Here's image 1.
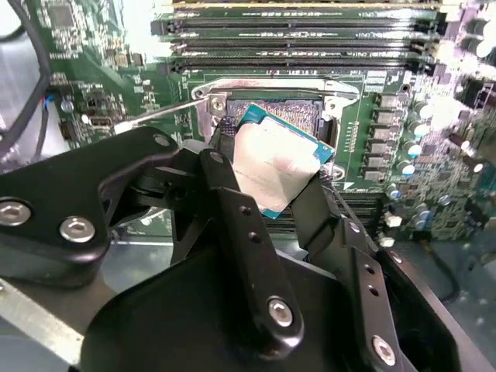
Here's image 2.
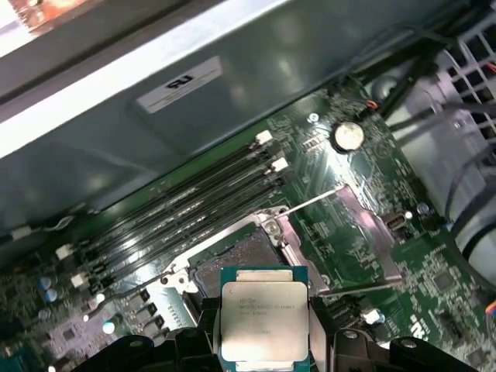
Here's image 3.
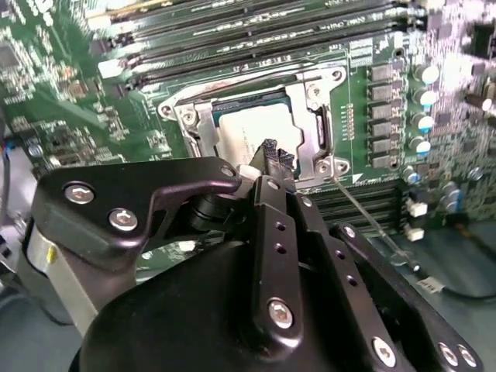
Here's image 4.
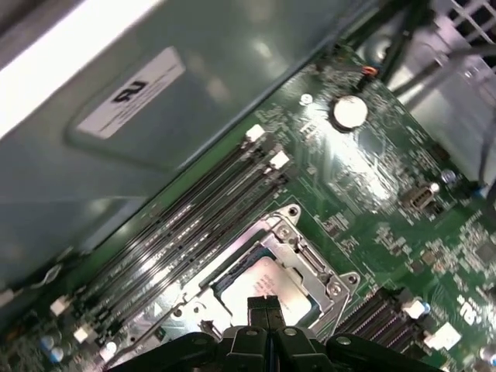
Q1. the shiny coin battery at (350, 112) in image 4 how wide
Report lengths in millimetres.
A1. 23

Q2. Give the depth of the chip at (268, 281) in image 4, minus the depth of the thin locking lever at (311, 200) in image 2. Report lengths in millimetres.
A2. -34

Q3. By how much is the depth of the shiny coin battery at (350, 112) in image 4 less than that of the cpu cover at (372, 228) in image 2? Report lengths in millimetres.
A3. 30

